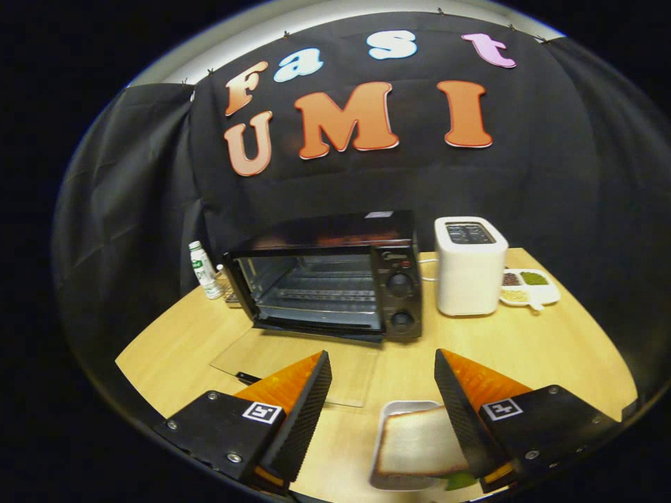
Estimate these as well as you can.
- what's the real distance the white toaster at x=470, y=265 to the desk at x=554, y=349
(in mm)
= 210
- Next: the white toaster at x=470, y=265 or the bottle at x=203, y=269, which is closer to the camera?
= white toaster
- Check: the toaster oven at x=334, y=279 nearer than 300mm to camera? Write 1 for yes and 0 for no.
= 0
- how far is it the toaster oven at x=334, y=279 to the bottle at x=203, y=269
(in mm)
= 379
- At what distance from the camera does the desk at x=554, y=349 appear in mm?
= 181
- Distance of the point at x=445, y=374 from the lens in mm?
= 100
